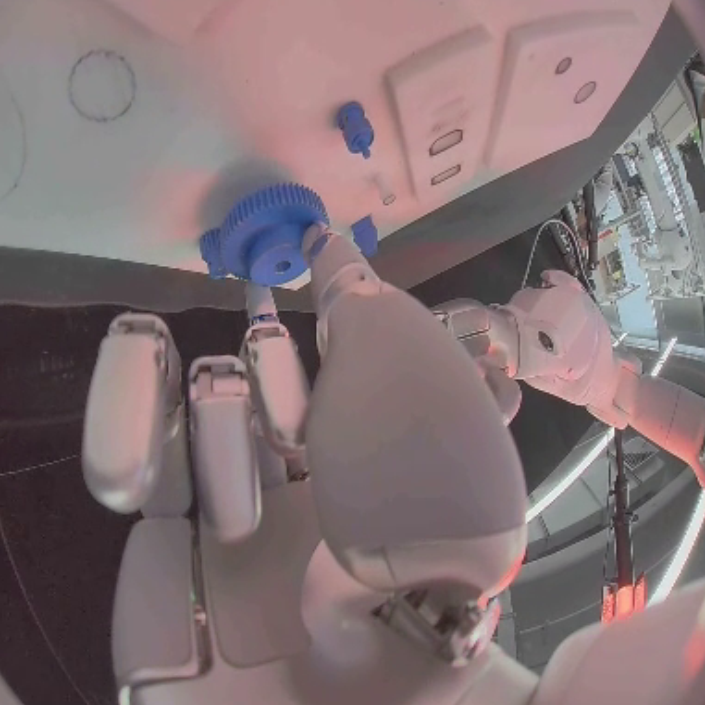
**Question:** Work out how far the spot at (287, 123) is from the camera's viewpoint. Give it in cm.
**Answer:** Around 8.8 centimeters.

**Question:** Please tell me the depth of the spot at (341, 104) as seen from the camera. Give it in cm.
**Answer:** About 9.0 centimeters from the camera.

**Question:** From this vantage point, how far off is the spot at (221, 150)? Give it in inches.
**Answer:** Estimated at 3.3 inches.

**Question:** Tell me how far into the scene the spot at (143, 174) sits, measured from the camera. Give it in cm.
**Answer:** Its depth is about 7.1 centimeters.

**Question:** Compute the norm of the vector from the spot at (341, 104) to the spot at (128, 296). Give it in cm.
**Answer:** Looks like 18.9 centimeters.

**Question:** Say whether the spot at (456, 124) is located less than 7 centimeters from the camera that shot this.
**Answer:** No.

